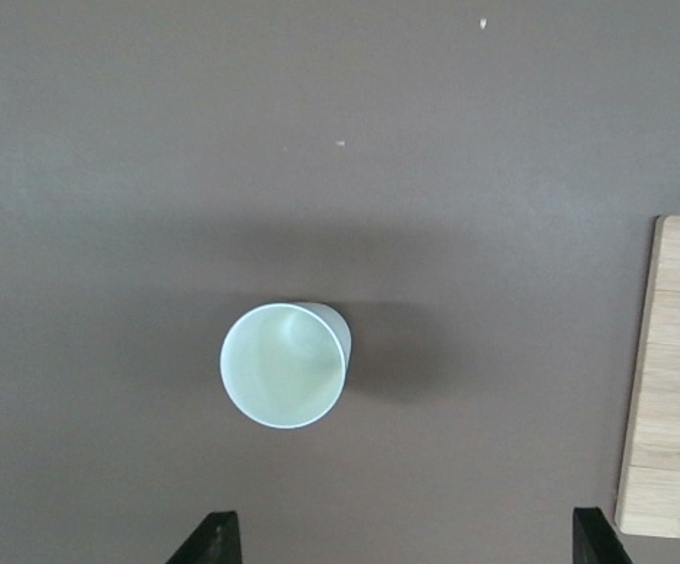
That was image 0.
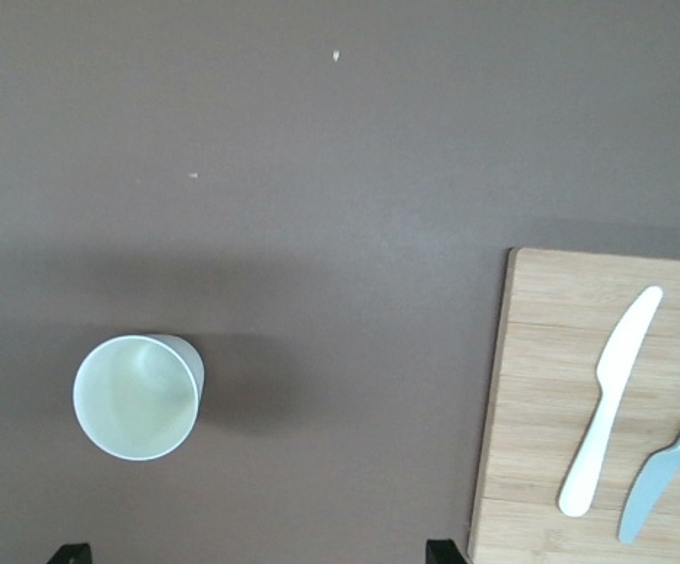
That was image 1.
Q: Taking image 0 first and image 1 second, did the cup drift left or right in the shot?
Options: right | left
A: left
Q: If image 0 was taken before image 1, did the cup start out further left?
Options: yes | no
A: no
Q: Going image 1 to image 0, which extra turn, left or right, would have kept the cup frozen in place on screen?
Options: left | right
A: right
